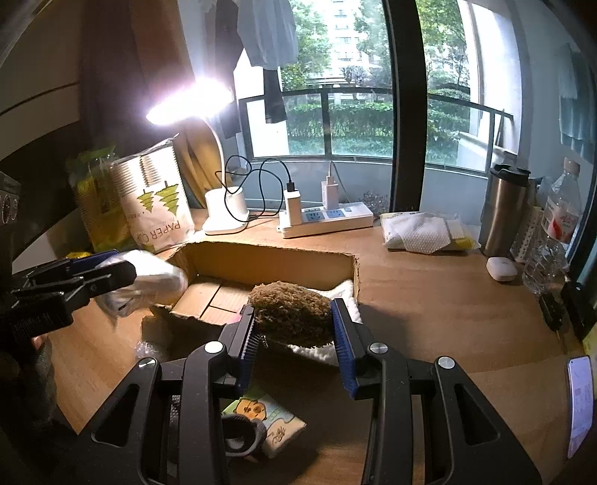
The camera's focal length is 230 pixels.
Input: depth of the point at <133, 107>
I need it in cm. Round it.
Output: 38 cm
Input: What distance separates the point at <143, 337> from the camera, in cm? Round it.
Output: 22 cm
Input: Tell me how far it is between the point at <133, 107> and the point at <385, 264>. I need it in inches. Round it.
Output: 25 in
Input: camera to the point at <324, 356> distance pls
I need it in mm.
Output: 162 mm
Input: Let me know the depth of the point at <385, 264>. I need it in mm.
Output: 353 mm
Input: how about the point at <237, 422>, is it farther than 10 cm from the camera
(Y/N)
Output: Y
